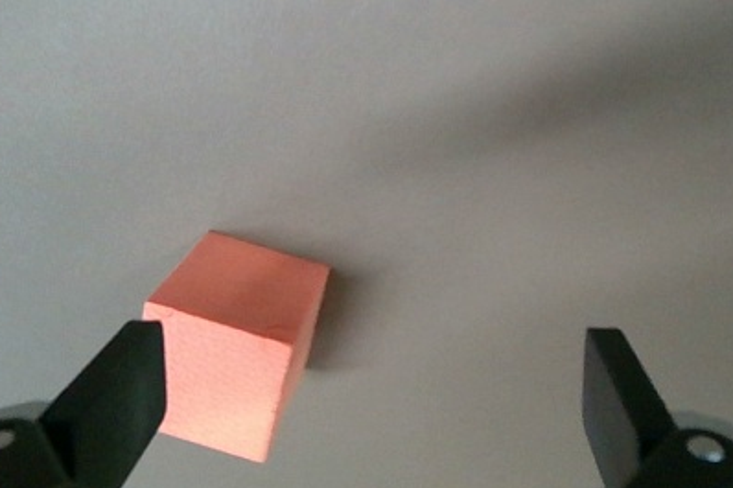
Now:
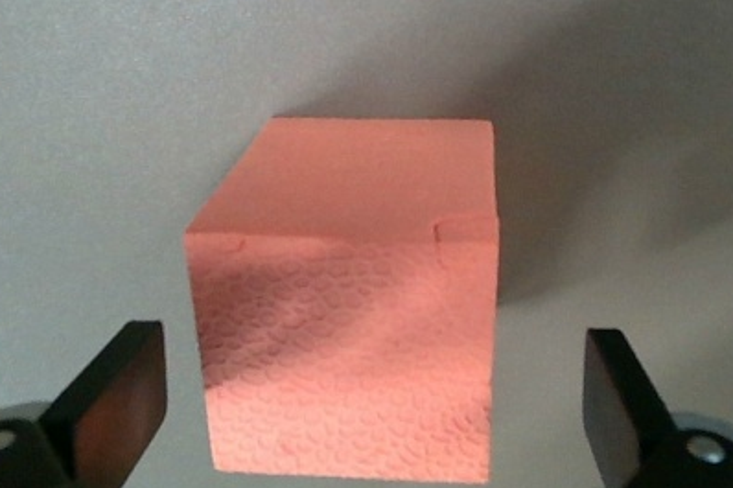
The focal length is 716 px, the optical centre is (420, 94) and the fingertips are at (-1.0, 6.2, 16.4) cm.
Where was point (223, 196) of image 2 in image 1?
[170, 281]
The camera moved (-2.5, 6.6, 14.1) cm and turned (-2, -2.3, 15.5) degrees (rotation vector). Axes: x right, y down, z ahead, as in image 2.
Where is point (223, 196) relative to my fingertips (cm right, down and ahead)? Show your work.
Same point in image 1: (170, 281)
Lens distortion: small
Corrected for the turn = (170, 281) rotated by (2, 2.3, -15.5) degrees = (258, 308)
Disparity in y = 308 - 196 = 112 px
Pixels from centre = 308 - 94 = 214 px
Depth = (focal length * move down - pixels from centre * move ahead) / disparity = (716 * 6.6 - 214 * 14.1) / 112 = (4725.6 - 3017.4) / 112 = 1708.2 / 112 = 15.3 cm
Right of the camera = (x - centre x) * depth / focal length = (223 - 420) * 15.3 / 716 = -4.2 cm
Down from the camera = (y - centre y) * depth / focal length = (196 - 94) * 15.3 / 716 = 2.2 cm
Offset = (right, down, depth) - fingertips = (-4.2, 2.2, 15.3) - (-1.0, 6.2, 16.4) = (-3.2, -4.0, -1.1) cm
If I closed now, would that point be between the fingertips? no
